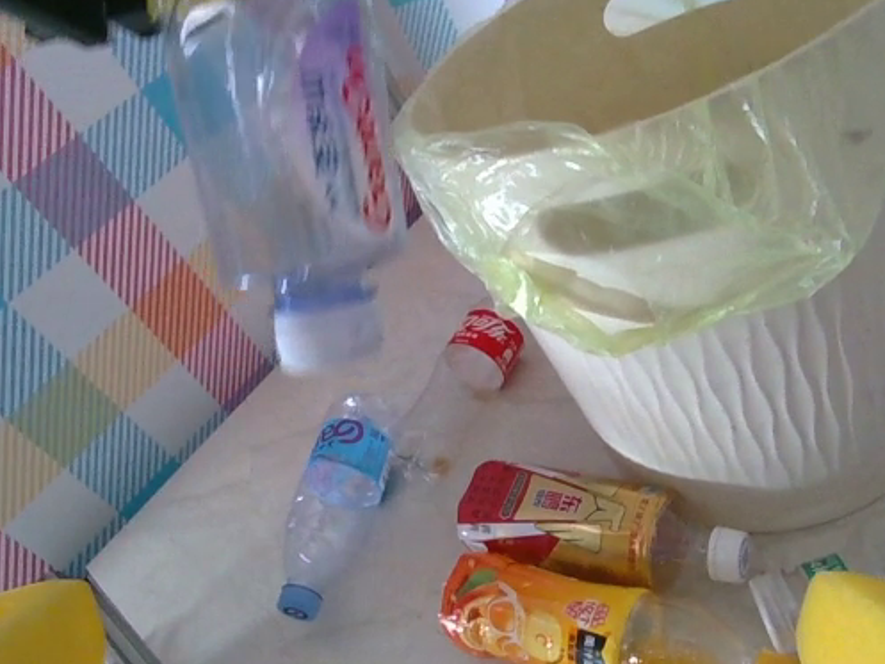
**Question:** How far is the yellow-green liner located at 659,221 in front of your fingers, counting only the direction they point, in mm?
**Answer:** Close to 200 mm.

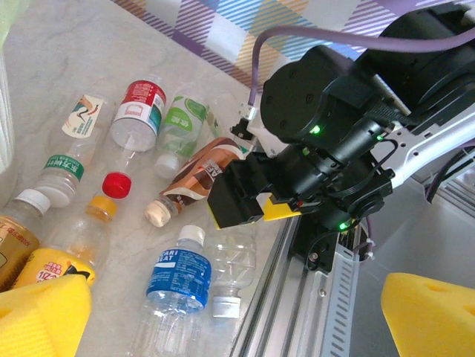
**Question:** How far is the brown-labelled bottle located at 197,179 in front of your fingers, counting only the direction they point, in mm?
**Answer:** Close to 282 mm.

